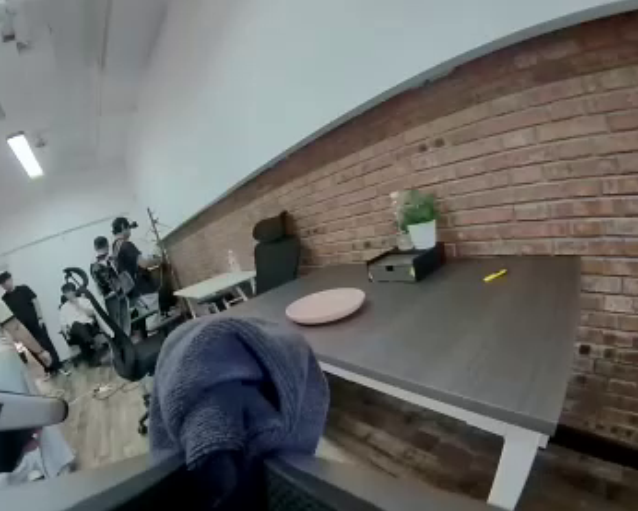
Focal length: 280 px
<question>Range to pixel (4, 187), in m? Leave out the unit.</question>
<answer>2.48</answer>
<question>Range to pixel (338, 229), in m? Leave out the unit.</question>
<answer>1.61</answer>
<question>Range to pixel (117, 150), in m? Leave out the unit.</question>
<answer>3.58</answer>
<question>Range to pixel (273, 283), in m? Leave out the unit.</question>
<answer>1.82</answer>
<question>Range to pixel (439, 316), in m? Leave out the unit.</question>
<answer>0.69</answer>
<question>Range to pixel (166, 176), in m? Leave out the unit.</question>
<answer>2.84</answer>
